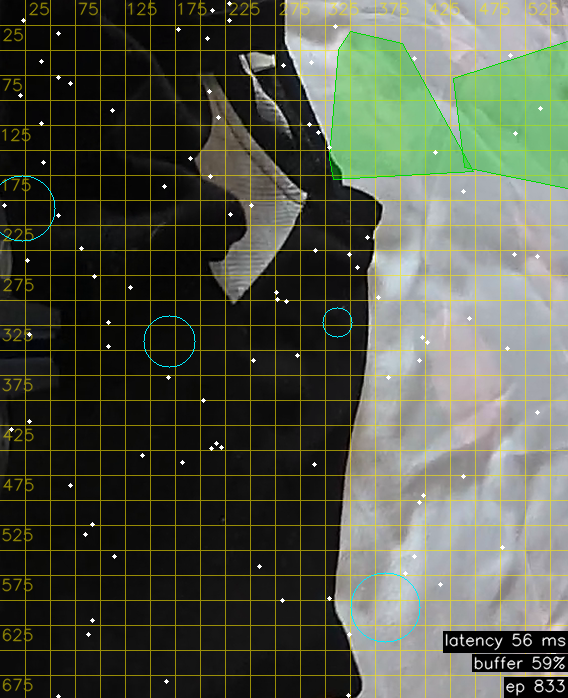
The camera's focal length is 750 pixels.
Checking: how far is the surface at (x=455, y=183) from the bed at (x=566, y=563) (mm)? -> 221
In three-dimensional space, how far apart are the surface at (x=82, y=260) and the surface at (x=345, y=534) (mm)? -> 138
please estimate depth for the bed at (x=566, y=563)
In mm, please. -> 379
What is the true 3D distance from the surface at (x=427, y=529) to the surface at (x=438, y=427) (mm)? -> 48
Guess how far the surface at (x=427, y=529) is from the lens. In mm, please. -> 294
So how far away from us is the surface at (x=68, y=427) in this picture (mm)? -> 182
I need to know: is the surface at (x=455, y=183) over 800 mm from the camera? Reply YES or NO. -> NO
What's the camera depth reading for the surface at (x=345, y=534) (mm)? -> 259
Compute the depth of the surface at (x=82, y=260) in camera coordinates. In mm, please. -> 178
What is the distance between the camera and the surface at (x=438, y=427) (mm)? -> 322
